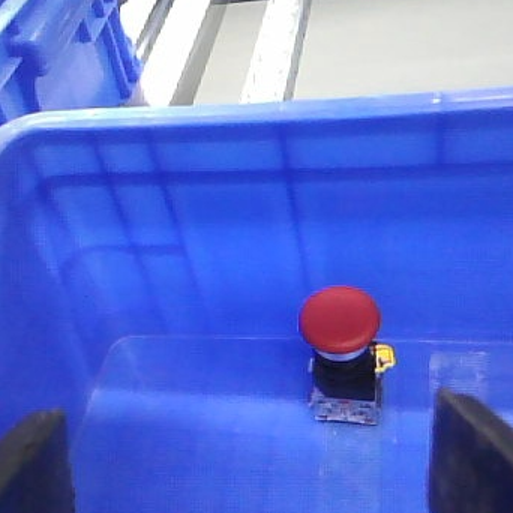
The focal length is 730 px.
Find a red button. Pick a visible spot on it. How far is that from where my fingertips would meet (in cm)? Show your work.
Where the fingertips would meet: at (248, 455), depth ≈ 11.7 cm
Red button: at (339, 320), depth ≈ 33.6 cm
Ahead = object depth - fingertip depth = 33.6 - 11.7 = 21.9 cm
Right of the fingertips ≈ 4.3 cm
Down from the fingertips ≈ -0.3 cm
Straight-line distance = √(ahead² + right² + down²) = √(21.9² + 4.3² + (-0.3)²) = 22.3 cm
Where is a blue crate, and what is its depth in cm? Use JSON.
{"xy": [116, 264], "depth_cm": 40.3}
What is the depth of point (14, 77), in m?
0.457
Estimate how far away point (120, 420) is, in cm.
40.7
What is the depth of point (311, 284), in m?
0.389
